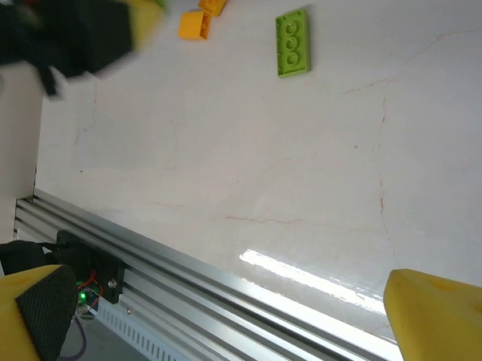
Q: To touch the square orange-yellow brick near (x=213, y=1) and then the green lego near (x=292, y=45), should the gripper travel to the right or left?
A: Right.
Q: From the camera's view, is it untrue that the green lego near (x=292, y=45) is not to the right of the square orange-yellow brick near (x=213, y=1)?
A: Yes.
